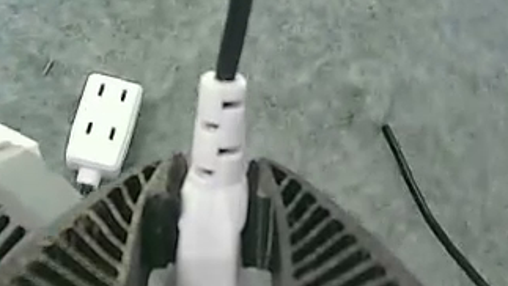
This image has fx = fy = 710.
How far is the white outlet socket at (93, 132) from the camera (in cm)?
36.1
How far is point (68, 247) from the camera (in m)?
0.096
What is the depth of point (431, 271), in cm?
38.6
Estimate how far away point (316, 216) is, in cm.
10.9
